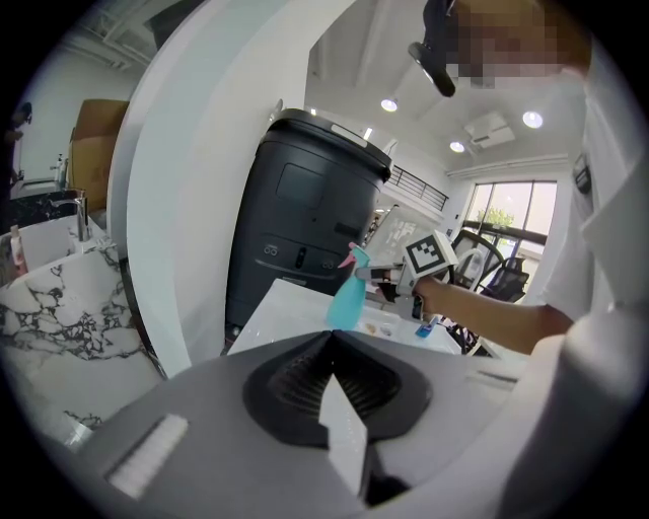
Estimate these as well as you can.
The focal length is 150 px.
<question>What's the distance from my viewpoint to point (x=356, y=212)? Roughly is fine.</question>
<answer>Approx. 23 in</answer>
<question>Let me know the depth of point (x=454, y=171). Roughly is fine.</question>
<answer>Approx. 184 in</answer>
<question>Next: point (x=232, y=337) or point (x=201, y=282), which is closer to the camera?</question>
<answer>Point (x=201, y=282)</answer>
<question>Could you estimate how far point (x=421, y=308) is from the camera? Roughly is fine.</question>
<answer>Approx. 10 in</answer>
